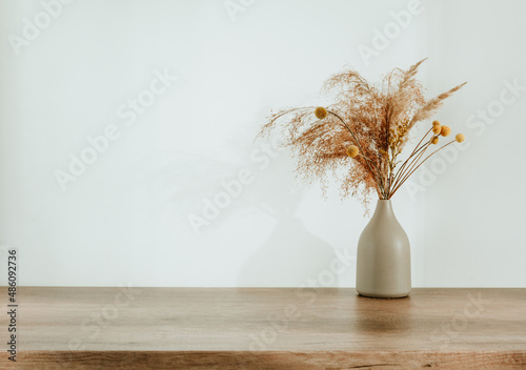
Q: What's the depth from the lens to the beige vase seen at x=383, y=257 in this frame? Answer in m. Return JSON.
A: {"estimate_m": 1.72}
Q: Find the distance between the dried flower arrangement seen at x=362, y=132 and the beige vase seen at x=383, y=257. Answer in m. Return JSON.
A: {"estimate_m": 0.25}
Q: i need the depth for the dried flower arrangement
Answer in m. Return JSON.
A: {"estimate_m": 1.76}
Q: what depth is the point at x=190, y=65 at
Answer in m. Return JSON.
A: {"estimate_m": 1.89}
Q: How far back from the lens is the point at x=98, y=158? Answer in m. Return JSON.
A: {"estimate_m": 1.87}
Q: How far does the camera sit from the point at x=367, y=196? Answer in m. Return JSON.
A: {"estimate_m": 1.91}
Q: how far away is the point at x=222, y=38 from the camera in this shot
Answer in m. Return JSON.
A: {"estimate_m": 1.89}
